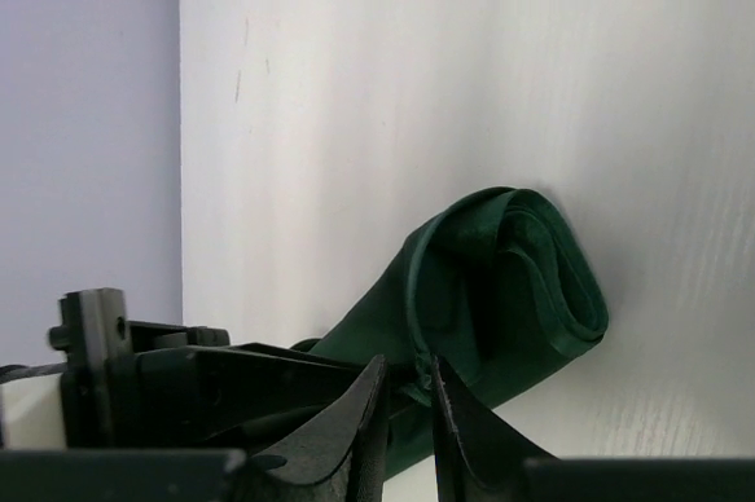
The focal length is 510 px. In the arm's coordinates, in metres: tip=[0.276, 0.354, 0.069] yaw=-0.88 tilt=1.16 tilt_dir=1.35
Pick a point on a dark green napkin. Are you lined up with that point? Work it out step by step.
Dark green napkin: pixel (490, 287)
Where the gripper would land if it went straight down: (406, 370)
Offset right in the image: about -0.004 m
Offset up in the image: about 0.024 m
Image right, in the arm's axes = (cos(yaw), sin(yaw)) = (cos(-0.88), sin(-0.88)) = (0.637, -0.771)
Image up, in the arm's axes = (-sin(yaw), cos(yaw)) = (0.771, 0.637)
Move = offset right * image right + offset up * image up = -0.004 * (0.637, -0.771) + 0.024 * (0.771, 0.637) = (0.016, 0.018) m
Target = tip + move = (0.276, 0.354) + (0.016, 0.018) = (0.292, 0.372) m
Length of the move = sqrt(0.016^2 + 0.018^2) = 0.024 m
Lined up (within 0.02 m)? 0.024 >= 0.02, so no
